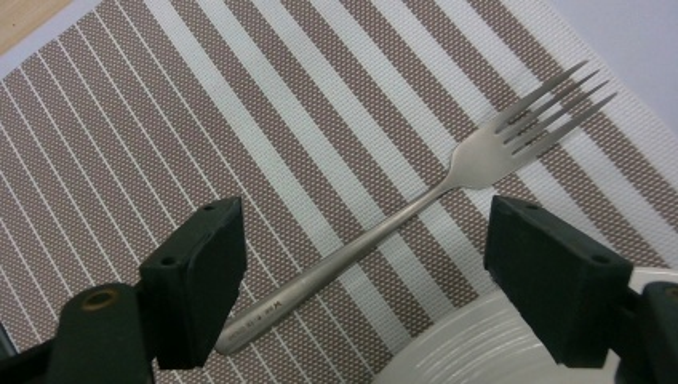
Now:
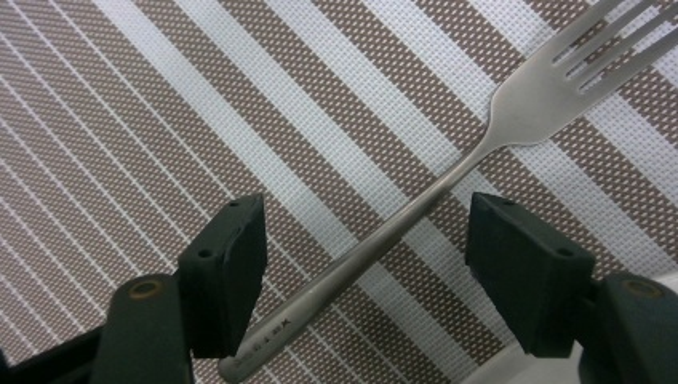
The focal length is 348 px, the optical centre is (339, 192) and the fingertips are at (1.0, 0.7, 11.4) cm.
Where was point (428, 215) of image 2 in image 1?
[399, 231]
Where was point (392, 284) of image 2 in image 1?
[366, 283]
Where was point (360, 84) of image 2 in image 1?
[361, 129]
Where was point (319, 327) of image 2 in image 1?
[303, 313]
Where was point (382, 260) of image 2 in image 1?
[361, 263]
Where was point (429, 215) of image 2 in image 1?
[400, 231]
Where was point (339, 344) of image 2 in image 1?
[317, 330]
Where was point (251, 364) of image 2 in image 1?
[243, 338]
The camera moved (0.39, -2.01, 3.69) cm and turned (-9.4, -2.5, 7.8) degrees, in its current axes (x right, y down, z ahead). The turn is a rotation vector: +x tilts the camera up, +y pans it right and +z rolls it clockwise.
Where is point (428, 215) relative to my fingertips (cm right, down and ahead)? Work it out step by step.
Same point in image 1: (399, 231)
Lens distortion: small
With the camera's turn undone = (399, 231) rotated by (9.4, 2.5, -7.8) degrees = (415, 164)
Disparity in y = 164 - 215 = -51 px
Pixels from centre = 164 - 192 = -28 px
Depth = (focal length * move down - pixels from centre * move ahead) / disparity = (348 * (-2.01) - (-28) * 3.69) / (-51) = (-699.48 - (-103.32)) / (-51) = -596.16 / (-51) = 11.7 cm
Right of the camera = (x - centre x) * depth / focal length = (428 - 339) * 11.7 / 348 = 3.0 cm
Down from the camera = (y - centre y) * depth / focal length = (215 - 192) * 11.7 / 348 = 0.8 cm
From the fingertips = (right, down, depth) - fingertips = (3.0, 0.8, 11.7) - (1.0, 0.7, 11.4) = (2.0, 0.1, 0.3) cm
Between the fingers? maybe
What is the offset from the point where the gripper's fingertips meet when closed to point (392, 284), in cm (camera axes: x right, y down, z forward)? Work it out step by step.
Same point in image 1: (366, 283)
Lens distortion: small
With the camera's turn undone = (366, 283) rotated by (9.4, 2.5, -7.8) degrees = (388, 219)
Disparity in y = 219 - 284 = -65 px
Pixels from centre = 219 - 192 = 27 px
Depth = (focal length * move down - pixels from centre * move ahead) / disparity = (348 * (-2.01) - 27 * 3.69) / (-65) = (-699.48 - 99.63) / (-65) = -799.11 / (-65) = 12.3 cm
Right of the camera = (x - centre x) * depth / focal length = (392 - 339) * 12.3 / 348 = 1.9 cm
Down from the camera = (y - centre y) * depth / focal length = (284 - 192) * 12.3 / 348 = 3.3 cm
From the fingertips = (right, down, depth) - fingertips = (1.9, 3.3, 12.3) - (1.0, 0.7, 11.4) = (0.9, 2.6, 0.9) cm
Between the fingers? no
